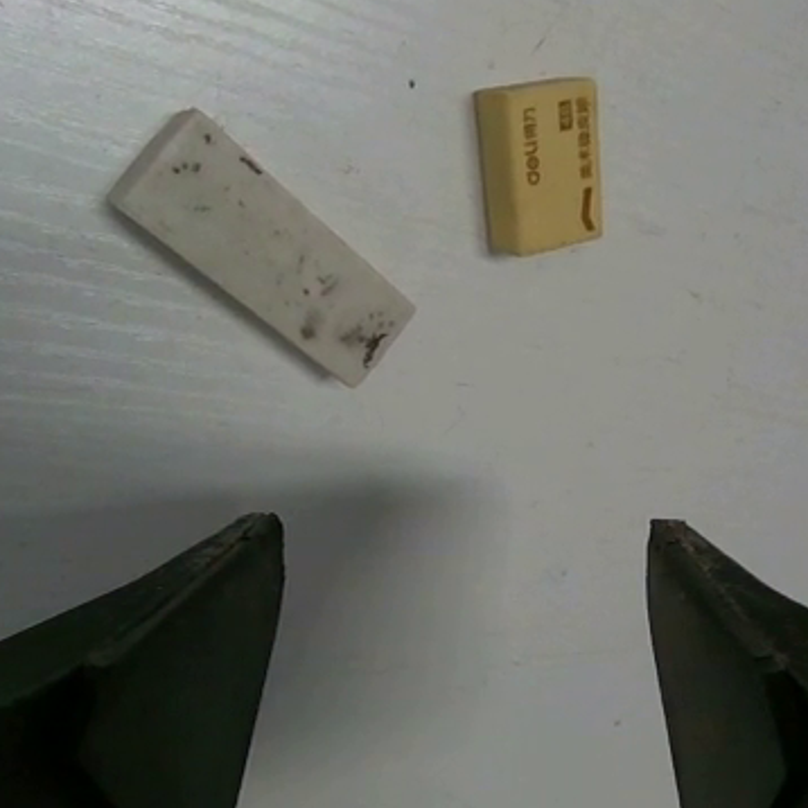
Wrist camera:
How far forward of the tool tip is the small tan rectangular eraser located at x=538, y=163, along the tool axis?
7.1 cm

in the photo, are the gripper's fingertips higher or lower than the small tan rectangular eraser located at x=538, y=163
lower

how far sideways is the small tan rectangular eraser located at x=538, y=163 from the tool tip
right by 1.4 cm

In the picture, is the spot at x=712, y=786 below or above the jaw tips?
below

